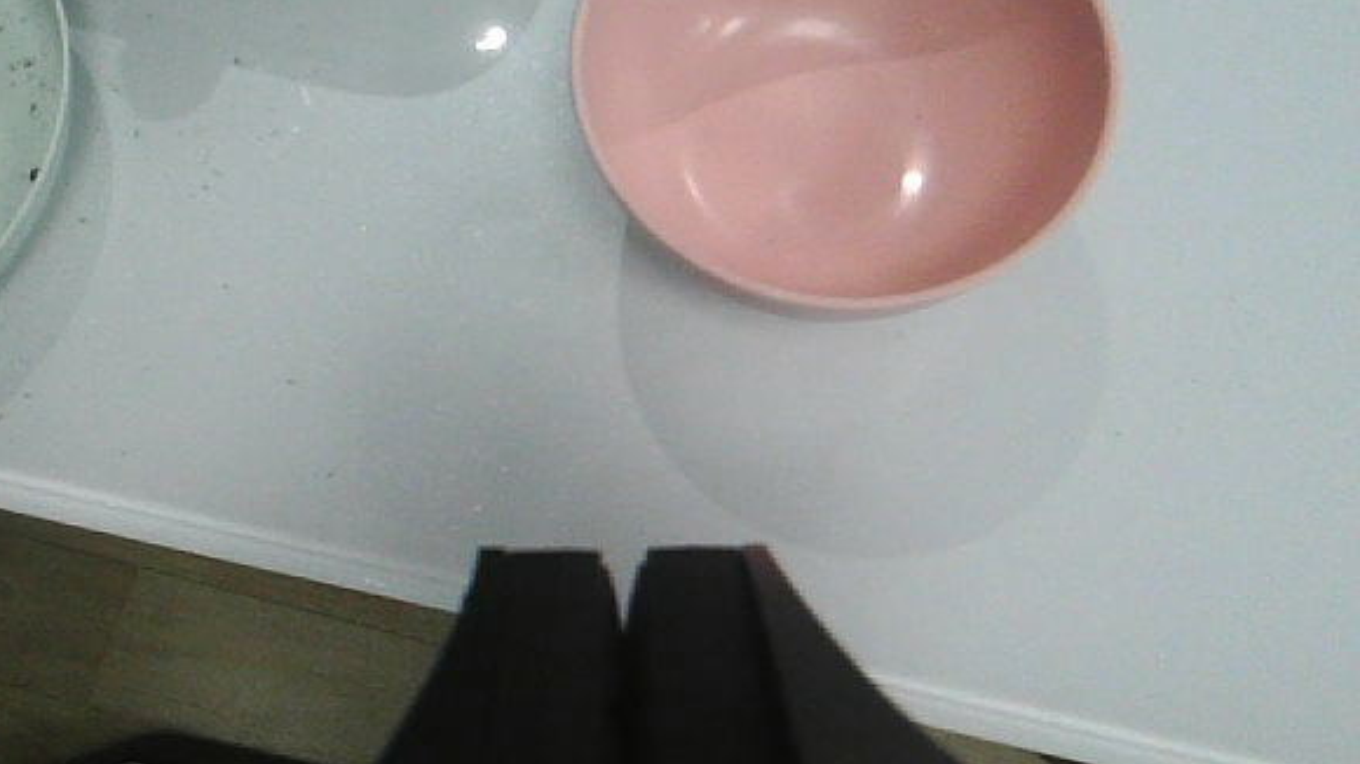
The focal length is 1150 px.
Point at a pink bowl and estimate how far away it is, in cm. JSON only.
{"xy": [847, 69], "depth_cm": 33.4}
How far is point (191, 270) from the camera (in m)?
0.336
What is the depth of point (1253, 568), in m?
0.302
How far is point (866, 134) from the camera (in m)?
0.328
